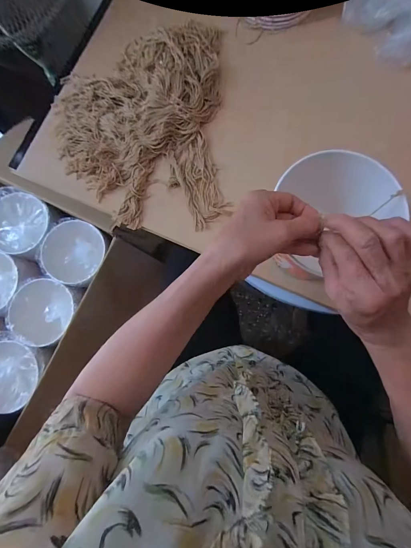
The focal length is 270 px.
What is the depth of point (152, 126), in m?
0.47
